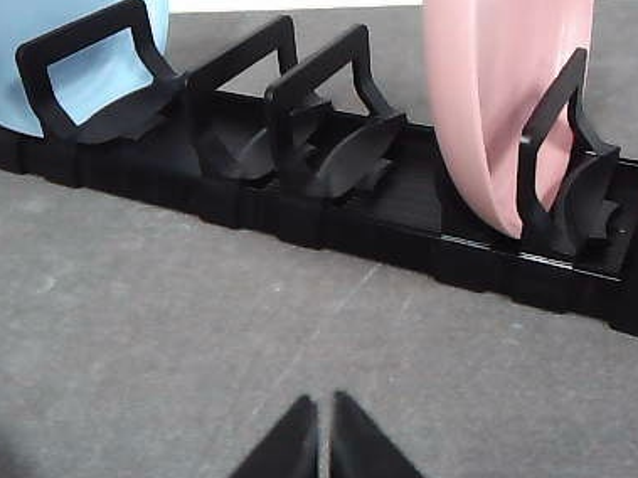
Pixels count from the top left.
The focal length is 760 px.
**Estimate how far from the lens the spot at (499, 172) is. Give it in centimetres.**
33.0 centimetres.

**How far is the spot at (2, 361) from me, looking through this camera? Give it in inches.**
12.5 inches.

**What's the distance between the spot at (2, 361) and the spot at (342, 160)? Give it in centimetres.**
19.3 centimetres.

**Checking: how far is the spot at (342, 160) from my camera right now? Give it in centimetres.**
40.6 centimetres.

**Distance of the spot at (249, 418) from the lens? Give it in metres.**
0.285 metres.

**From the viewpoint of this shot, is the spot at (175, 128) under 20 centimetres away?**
No.

